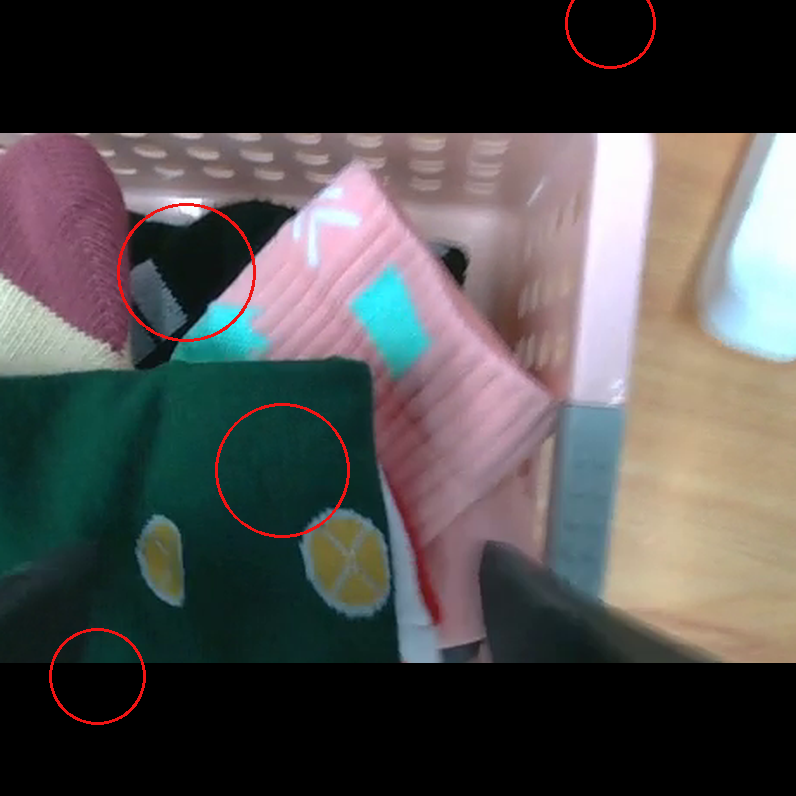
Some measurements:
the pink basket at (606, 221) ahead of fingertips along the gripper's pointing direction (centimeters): 5
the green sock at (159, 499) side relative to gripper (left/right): left
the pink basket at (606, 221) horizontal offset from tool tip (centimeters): 6 to the right
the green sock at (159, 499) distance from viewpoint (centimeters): 15
